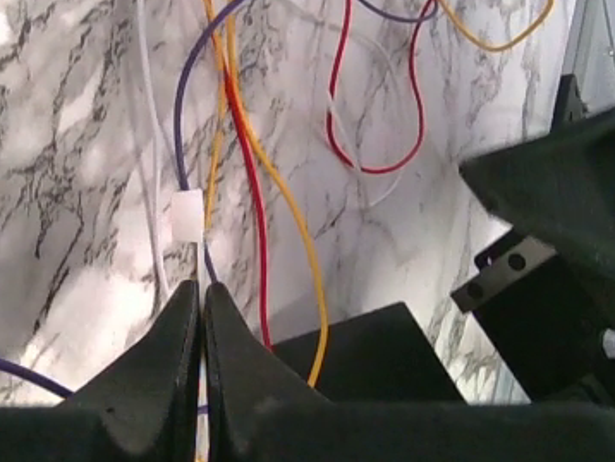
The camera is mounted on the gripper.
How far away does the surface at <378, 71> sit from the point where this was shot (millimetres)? 288 mm
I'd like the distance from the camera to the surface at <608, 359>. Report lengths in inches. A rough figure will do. 9 in
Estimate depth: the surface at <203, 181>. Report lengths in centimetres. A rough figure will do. 19 cm
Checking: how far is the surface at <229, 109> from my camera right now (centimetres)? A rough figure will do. 20 cm
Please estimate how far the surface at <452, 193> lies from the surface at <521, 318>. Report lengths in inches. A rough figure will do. 5 in
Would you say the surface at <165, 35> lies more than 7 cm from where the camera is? yes
